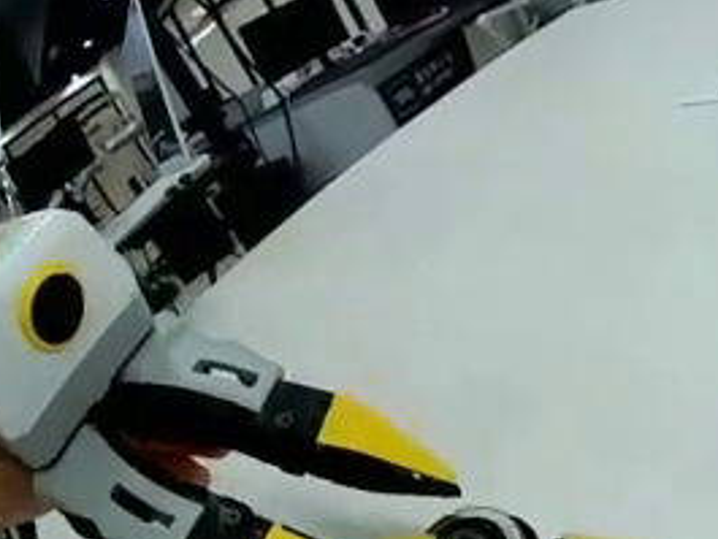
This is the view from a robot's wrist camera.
[request] Tell me how far into the scene point column 592, row 410 sits, measured from the camera. Report lengths in centimetres. Digits only.
[reply] 20.8
[request] Judging from the image, how far is point column 340, row 302 from point column 71, row 432? Report lengths in centimetres. Digits only.
[reply] 26.3
[request] Find out if point column 610, row 188 is farther than 20 centimeters from the camera
Return a boolean.
[reply] true
[request] point column 665, row 207 or point column 567, row 188 nearer to camera
[reply] point column 665, row 207
